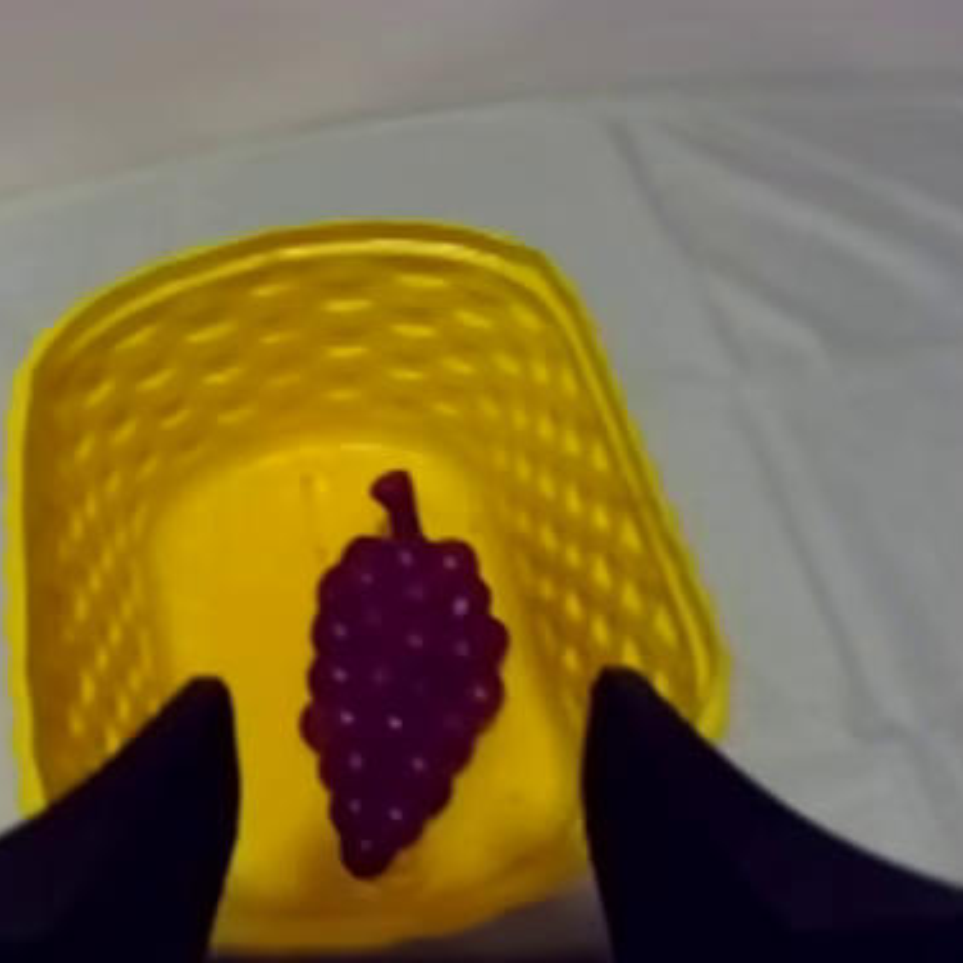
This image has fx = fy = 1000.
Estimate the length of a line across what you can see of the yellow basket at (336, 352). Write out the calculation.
True size ≈ 18.1 cm
Edge pixels: (11, 628), (679, 544)
Apparent size = √((679 − 11)² + (628 − 544)²) = 673 px
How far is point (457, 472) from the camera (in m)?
0.388
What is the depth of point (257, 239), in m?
0.320
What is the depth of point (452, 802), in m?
0.324
